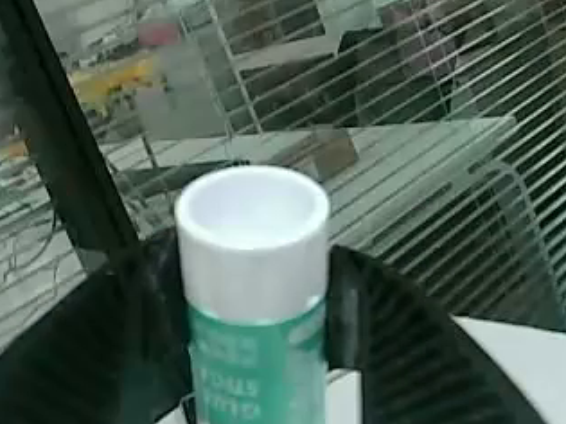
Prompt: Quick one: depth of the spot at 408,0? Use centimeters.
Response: 98.7 centimeters

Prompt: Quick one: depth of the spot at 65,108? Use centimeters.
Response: 74.2 centimeters

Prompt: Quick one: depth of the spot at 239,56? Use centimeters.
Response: 85.4 centimeters

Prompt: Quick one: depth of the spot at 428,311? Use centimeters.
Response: 10.9 centimeters

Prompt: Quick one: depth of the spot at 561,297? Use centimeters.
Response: 115.6 centimeters

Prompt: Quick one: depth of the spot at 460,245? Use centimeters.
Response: 104.7 centimeters

